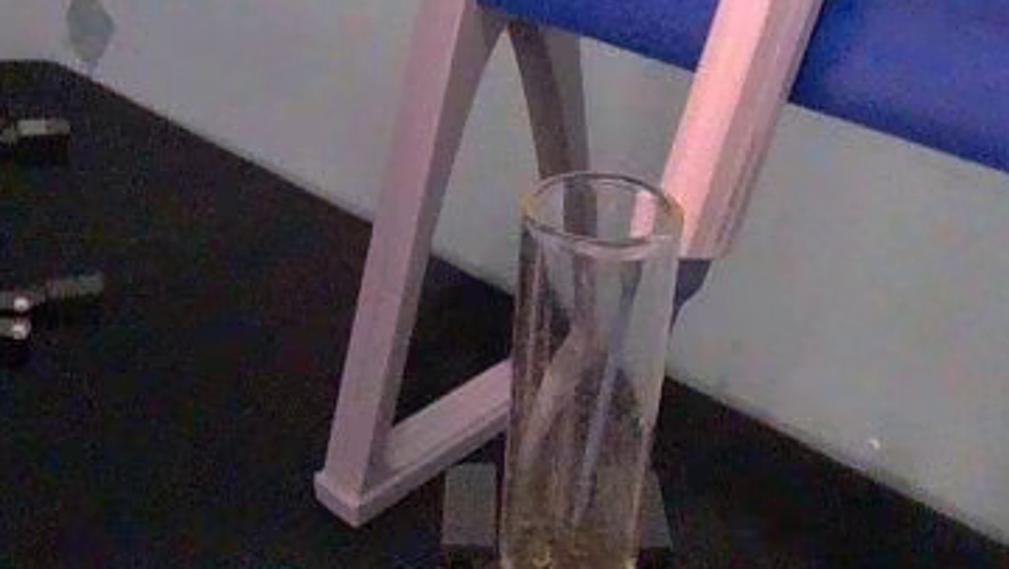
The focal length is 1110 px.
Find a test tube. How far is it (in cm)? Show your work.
Location: (598, 206)
Opposite edges: (509, 443), (648, 453)
Span in the image = √((648 − 509)² + (453 − 443)²) = 139 px
Actual span ≈ 1.6 cm
Depth = focal length × actual span ÷ span in the image = 1110 × 1.6 ÷ 139 = 12.8 cm
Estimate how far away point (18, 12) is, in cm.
90.0
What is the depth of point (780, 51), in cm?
29.3
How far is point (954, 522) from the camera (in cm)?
45.1
